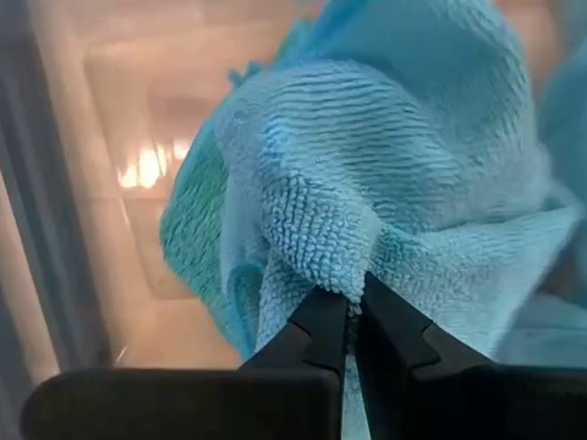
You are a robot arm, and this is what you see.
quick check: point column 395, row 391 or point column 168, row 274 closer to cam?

point column 395, row 391

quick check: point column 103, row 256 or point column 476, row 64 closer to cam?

point column 476, row 64

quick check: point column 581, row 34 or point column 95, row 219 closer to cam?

point column 581, row 34

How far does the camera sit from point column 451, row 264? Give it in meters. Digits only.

0.115

